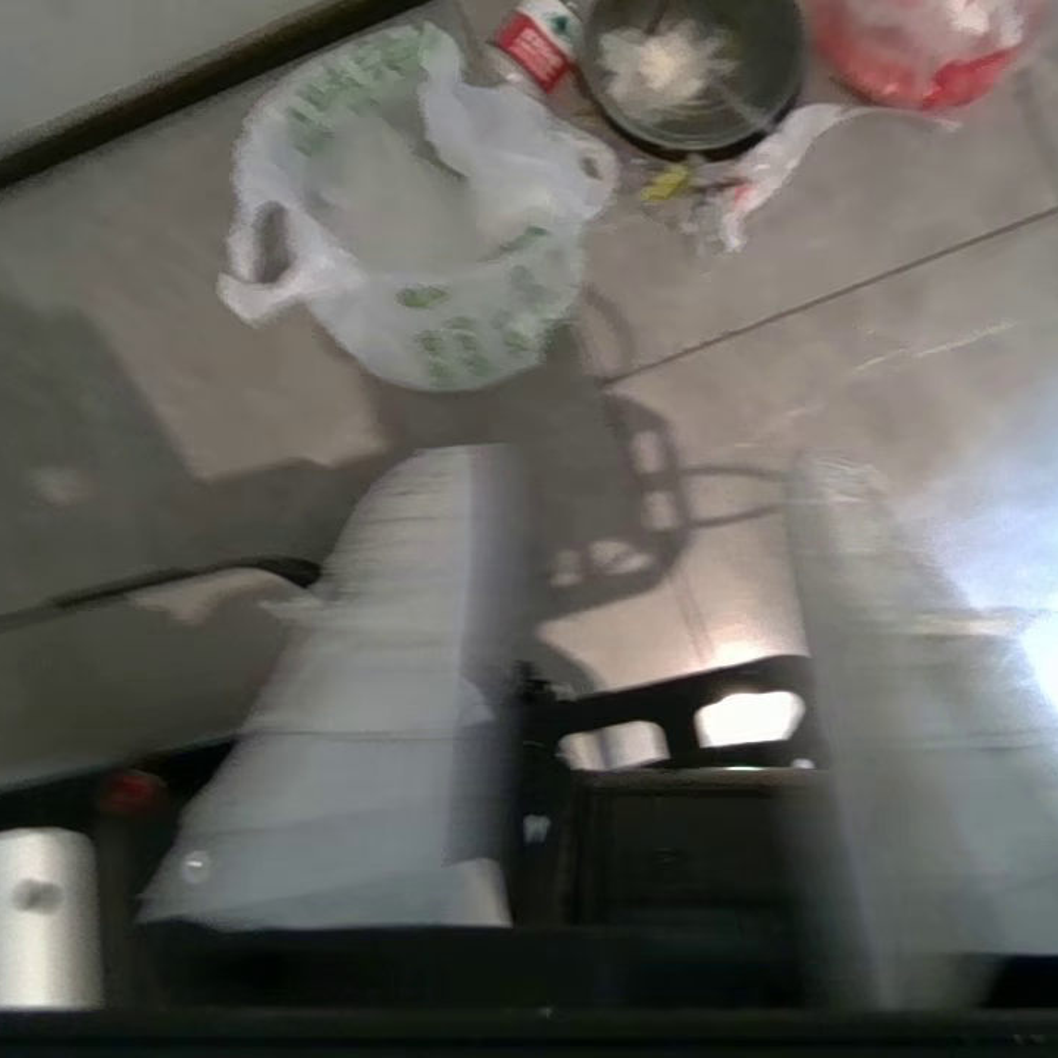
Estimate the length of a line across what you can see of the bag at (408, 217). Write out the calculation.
Real span ≈ 20.4 cm
Endpoints: (351, 353), (465, 83)
Apparent span = √((465 - 351)² + (353 - 83)²) = 293 px
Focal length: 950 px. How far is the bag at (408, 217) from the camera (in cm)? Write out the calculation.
Distance = focal length · real span / apparent span = 950 · 20.4 / 293 = 66.1 cm
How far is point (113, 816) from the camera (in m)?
0.588
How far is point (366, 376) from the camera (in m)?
0.825
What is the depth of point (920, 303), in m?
0.782
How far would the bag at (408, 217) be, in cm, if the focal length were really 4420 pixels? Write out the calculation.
Distance = focal length · real span / apparent span = 4420 · 20.4 / 293 = 307.7 cm
